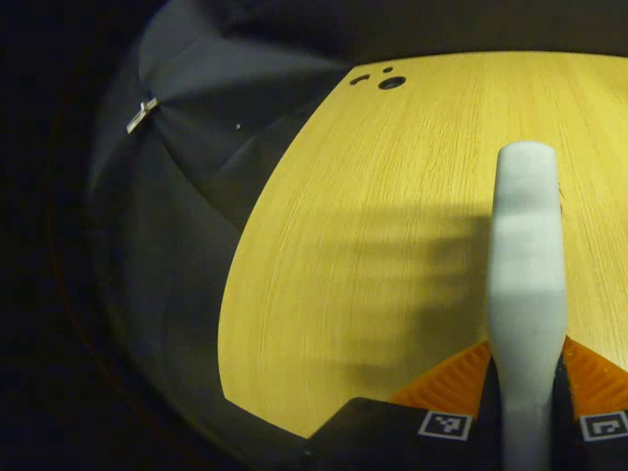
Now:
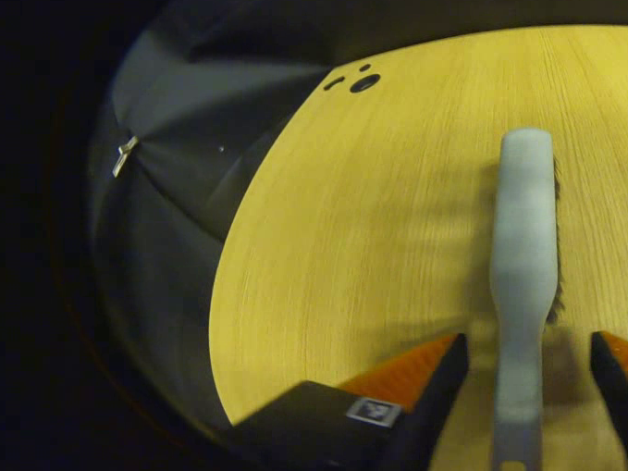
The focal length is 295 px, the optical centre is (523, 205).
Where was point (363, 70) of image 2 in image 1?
[387, 72]
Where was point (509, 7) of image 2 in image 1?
[516, 34]
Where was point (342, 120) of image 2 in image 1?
[372, 116]
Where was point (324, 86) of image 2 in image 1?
[349, 81]
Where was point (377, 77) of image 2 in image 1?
[402, 79]
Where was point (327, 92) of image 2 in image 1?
[354, 86]
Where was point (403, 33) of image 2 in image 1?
[425, 45]
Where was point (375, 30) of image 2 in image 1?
[401, 38]
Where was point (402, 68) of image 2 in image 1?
[425, 74]
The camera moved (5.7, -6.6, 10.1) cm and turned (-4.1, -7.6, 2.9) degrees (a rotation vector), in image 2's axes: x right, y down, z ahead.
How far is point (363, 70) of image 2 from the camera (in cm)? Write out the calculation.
Match in image 1: (387, 72)
Lens distortion: too large to triangulate
Estimated depth ≈ 42.8 cm
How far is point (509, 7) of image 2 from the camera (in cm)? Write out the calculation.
Match in image 1: (516, 34)
Lens distortion: too large to triangulate
Estimated depth ≈ 39.4 cm
